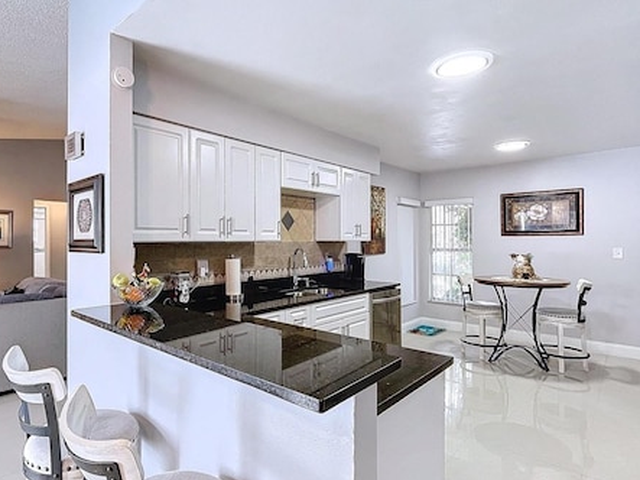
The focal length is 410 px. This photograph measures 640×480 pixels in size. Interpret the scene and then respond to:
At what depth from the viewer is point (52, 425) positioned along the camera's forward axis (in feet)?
4.37

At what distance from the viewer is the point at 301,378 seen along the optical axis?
101 cm

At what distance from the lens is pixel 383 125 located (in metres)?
3.87

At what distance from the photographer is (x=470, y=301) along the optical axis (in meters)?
5.51

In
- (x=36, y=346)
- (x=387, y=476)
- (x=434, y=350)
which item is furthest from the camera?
(x=434, y=350)

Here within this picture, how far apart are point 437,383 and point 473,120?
2751 millimetres

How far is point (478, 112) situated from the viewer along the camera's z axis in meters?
3.51

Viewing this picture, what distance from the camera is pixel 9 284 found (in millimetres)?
6042

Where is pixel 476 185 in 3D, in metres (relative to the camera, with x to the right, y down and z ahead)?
(2.22, -0.80, 6.25)

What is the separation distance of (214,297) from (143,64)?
5.97ft

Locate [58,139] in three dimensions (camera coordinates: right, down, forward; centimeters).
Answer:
(-429, -164, 615)

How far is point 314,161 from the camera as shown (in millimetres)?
3922

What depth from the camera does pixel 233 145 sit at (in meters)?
2.99

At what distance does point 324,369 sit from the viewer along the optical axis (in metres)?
1.09

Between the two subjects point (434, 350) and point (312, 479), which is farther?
point (434, 350)

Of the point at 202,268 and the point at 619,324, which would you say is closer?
the point at 202,268

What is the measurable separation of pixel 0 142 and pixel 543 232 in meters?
8.12

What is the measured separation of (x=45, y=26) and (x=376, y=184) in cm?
425

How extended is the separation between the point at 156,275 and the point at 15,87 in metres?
2.27

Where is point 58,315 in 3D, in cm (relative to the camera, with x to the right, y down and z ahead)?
(-266, 77, 385)

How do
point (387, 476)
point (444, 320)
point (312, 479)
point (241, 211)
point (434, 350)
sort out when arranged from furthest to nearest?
point (444, 320), point (434, 350), point (241, 211), point (387, 476), point (312, 479)

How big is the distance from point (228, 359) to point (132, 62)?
176cm

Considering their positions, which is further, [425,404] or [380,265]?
[380,265]
